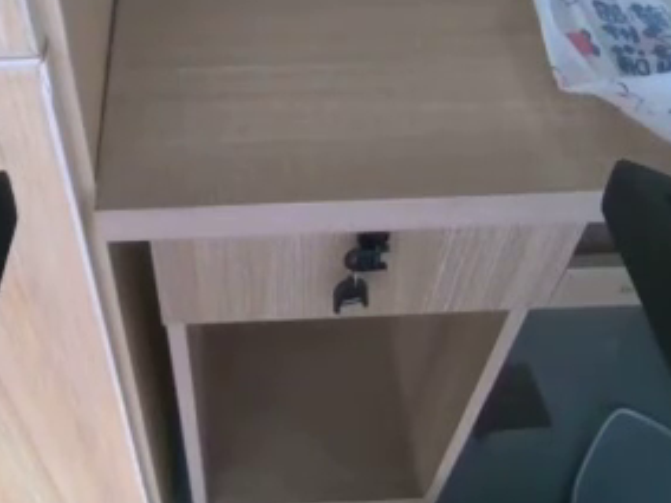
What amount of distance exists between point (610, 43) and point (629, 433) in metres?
0.792

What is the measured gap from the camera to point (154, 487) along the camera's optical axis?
80.9 centimetres

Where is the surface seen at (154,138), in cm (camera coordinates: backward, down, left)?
(-51.8, -7.5, 12.0)

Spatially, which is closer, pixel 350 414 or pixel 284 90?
pixel 284 90

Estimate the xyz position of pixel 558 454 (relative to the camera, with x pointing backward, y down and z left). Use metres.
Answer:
(-1.203, 0.296, -0.321)

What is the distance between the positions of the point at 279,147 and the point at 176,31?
0.480 feet

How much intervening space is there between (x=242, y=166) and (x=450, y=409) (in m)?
0.456

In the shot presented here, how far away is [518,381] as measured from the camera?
126.7 centimetres

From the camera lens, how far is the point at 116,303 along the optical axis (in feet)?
1.837

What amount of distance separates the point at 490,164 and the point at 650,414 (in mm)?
866

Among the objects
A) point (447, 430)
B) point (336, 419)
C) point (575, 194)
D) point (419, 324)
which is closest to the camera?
point (575, 194)

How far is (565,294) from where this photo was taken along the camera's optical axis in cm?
63.5

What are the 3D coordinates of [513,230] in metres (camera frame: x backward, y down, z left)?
(-0.557, -0.014, -0.121)

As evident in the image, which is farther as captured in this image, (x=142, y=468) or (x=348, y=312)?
(x=142, y=468)

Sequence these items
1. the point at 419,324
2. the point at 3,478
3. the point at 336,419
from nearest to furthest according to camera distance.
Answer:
the point at 3,478 → the point at 419,324 → the point at 336,419

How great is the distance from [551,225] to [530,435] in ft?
2.397

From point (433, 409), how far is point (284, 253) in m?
0.448

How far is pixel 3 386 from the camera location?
2.041ft

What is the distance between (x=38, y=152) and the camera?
434 millimetres

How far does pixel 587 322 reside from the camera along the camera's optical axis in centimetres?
132.8

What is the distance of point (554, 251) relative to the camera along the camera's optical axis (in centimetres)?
58.5

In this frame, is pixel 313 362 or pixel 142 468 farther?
pixel 313 362

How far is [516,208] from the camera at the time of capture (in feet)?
1.709
